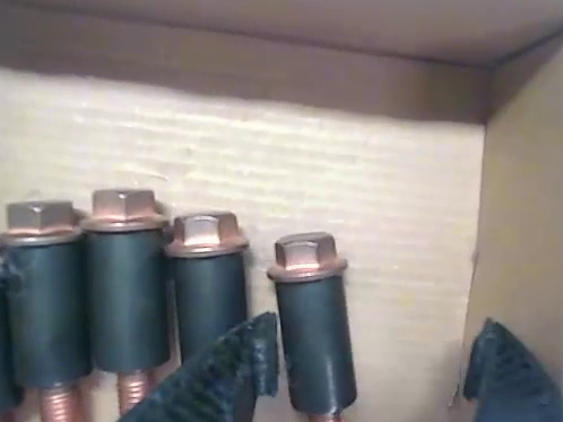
> If I drew a straight line from pixel (3, 57) to pixel (520, 16), how long would it be?
(A) 2.9 cm (B) 12.7 cm (C) 1.4 cm (D) 6.1 cm
(B)
> If I drew a straight line from pixel (557, 199) to pixel (321, 329), how long would it be?
(A) 3.4 cm (B) 6.1 cm
(B)
> If I drew a straight line from pixel (384, 18) to pixel (430, 323), how long would it be?
(A) 14.5 cm (B) 8.3 cm (C) 4.7 cm (D) 2.7 cm
(B)
> I'd like to know which is nearer the camera: pixel (430, 323) or pixel (557, 199).
(A) pixel (430, 323) (B) pixel (557, 199)
(B)
